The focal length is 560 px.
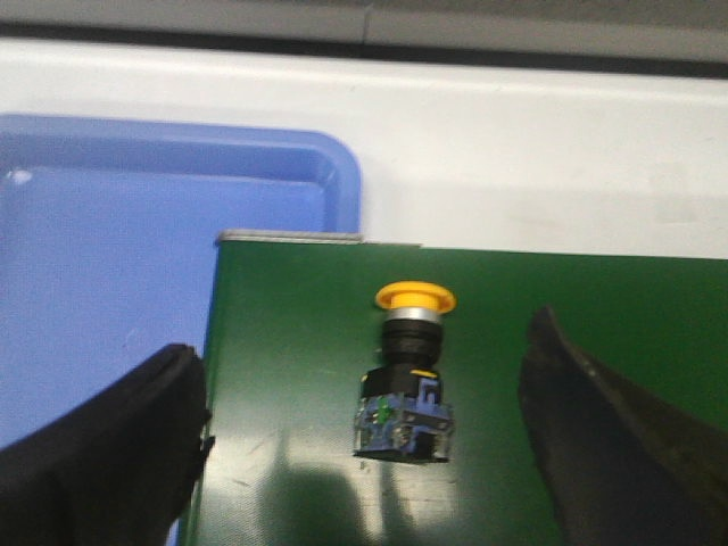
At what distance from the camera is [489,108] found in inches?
16.52

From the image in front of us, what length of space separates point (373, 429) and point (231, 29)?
303 millimetres

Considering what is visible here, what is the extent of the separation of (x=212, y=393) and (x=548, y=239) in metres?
0.240

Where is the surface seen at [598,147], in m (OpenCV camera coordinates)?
(0.172, -0.074, 0.412)

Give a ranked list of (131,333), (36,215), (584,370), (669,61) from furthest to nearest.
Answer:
(669,61) > (36,215) > (131,333) > (584,370)

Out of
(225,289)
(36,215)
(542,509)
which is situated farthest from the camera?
(36,215)

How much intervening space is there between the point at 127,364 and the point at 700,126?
43.4cm

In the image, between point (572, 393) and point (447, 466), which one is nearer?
point (572, 393)

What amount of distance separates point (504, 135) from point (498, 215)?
0.066m

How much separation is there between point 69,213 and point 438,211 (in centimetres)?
24.5

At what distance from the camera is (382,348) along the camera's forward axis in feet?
0.927

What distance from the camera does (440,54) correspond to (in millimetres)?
431

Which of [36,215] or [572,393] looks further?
[36,215]

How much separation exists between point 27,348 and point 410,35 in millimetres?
326

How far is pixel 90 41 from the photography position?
422mm

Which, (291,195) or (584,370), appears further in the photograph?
(291,195)

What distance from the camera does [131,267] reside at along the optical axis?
35.7 cm

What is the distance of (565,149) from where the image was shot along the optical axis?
41.0cm

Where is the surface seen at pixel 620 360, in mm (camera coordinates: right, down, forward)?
(131, 58, 289)

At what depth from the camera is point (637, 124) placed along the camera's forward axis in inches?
16.58

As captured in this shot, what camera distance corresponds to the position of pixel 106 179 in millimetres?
377

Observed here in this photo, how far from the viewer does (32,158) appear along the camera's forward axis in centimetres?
36.8

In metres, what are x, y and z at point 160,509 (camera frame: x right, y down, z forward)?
(-0.033, 0.042, 0.091)
